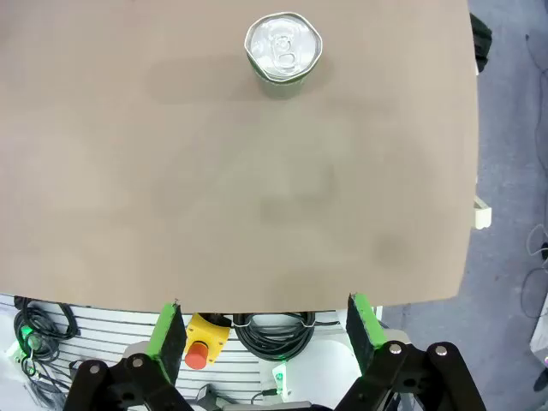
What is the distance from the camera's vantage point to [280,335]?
0.539 meters

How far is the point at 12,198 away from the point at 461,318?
6.175ft

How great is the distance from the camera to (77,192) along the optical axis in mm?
352

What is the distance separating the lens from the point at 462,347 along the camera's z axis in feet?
4.794

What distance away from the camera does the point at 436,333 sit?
4.693 ft

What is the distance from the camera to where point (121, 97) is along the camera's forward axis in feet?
1.053

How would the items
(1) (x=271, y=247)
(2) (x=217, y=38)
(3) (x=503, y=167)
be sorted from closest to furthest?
(2) (x=217, y=38)
(1) (x=271, y=247)
(3) (x=503, y=167)

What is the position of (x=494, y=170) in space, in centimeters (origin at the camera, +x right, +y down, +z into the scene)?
(105.6, -20.0, 121.0)

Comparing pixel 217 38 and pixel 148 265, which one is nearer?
pixel 217 38

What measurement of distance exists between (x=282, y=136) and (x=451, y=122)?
0.210 meters

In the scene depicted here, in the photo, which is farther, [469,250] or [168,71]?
[469,250]

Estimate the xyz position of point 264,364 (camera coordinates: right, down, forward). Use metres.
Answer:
(-0.020, 0.301, 0.562)

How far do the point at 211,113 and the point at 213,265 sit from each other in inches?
7.20

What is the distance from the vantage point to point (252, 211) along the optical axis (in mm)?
356

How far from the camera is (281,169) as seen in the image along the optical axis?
34.4 centimetres

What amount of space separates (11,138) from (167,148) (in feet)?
0.889

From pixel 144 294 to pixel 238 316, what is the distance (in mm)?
187

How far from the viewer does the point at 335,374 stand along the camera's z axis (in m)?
0.473

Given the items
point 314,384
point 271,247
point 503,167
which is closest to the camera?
point 271,247

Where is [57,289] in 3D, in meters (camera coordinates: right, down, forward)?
(-0.342, 0.122, 0.392)

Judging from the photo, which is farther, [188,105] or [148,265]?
[148,265]

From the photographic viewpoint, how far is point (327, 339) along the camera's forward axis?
532mm

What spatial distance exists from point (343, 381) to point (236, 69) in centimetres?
49.1
